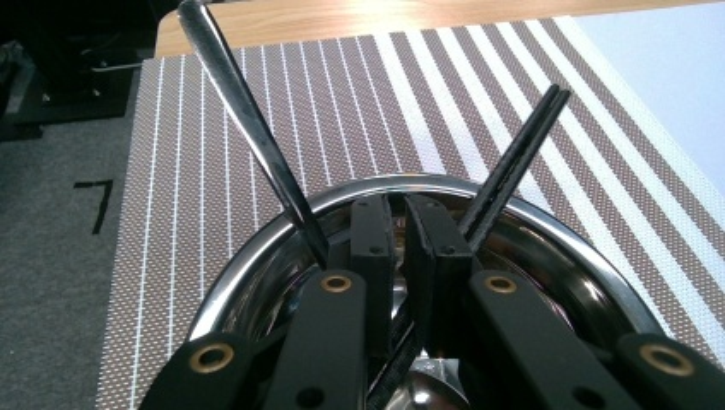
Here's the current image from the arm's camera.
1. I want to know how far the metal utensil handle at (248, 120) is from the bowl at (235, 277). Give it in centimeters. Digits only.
4.9
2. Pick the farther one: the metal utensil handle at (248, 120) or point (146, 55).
point (146, 55)
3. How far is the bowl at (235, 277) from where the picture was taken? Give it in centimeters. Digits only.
10.1
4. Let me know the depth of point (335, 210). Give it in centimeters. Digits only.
10.9
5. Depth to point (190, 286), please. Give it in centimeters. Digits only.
16.3
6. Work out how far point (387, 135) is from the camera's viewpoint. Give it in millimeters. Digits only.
210
